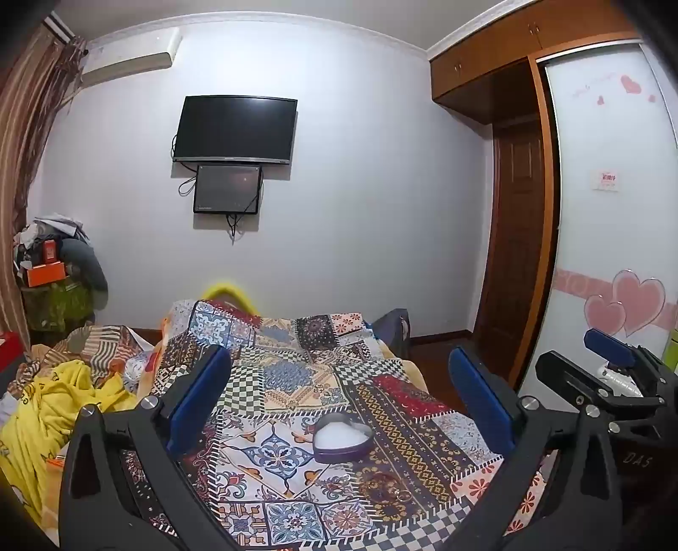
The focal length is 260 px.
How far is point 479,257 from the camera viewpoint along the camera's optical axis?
6.982ft

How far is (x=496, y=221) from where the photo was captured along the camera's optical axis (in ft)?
6.330

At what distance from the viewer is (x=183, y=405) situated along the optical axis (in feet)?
0.230

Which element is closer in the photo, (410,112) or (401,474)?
(401,474)

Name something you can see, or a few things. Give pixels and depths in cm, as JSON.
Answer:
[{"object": "heart-shaped box", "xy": [343, 439], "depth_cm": 36.1}, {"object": "TV", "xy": [234, 129], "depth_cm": 128.5}, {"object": "bed", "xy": [296, 382], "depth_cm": 52.7}]

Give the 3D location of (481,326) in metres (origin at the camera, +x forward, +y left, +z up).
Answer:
(2.084, -1.275, -0.482)

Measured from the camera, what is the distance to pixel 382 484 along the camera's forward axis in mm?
281

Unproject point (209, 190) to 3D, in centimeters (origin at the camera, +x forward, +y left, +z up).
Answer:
(131.5, 75.4, 47.9)

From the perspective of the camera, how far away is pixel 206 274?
1472 mm

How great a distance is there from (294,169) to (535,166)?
1804mm

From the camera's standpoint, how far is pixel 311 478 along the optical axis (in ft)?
0.962

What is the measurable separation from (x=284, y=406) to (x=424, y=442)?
273 millimetres

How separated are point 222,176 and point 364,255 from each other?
1046 millimetres

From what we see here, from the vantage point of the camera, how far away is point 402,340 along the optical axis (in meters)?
1.639

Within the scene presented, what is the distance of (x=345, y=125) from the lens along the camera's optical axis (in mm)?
1553

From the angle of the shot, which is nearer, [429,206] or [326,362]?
[326,362]

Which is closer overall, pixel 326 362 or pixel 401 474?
pixel 401 474

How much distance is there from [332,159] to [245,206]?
63.5 cm
